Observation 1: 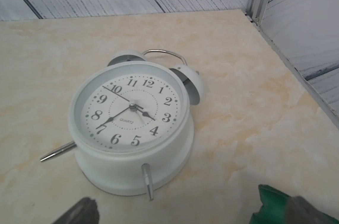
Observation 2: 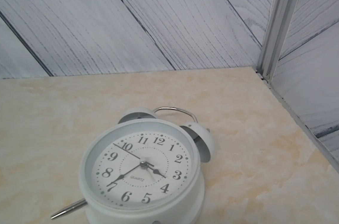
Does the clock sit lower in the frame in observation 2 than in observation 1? Yes
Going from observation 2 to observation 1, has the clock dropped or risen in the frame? Risen
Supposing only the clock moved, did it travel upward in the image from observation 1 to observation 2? No
